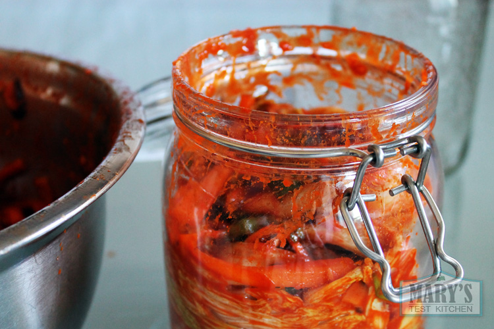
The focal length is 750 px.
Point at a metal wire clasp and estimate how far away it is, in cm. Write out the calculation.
Pixel: (415, 191)
Edge pixels: (383, 145), (417, 297)
Apparent size = √((417 - 383)² + (297 - 145)²) = 156 px
True size ≈ 5.4 cm
Distance = focal length · true size / apparent size = 750 · 5.4 / 156 = 26.0 cm
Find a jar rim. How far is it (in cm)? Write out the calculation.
Pixel: (330, 118)
Edge pixels: (174, 82), (437, 92)
Apparent size = √((437 - 174)² + (92 - 82)²) = 263 px
True size ≈ 9.5 cm
Distance = focal length · true size / apparent size = 750 · 9.5 / 263 = 27.1 cm
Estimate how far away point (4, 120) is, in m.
0.395
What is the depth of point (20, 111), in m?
0.390
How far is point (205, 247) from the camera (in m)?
0.282
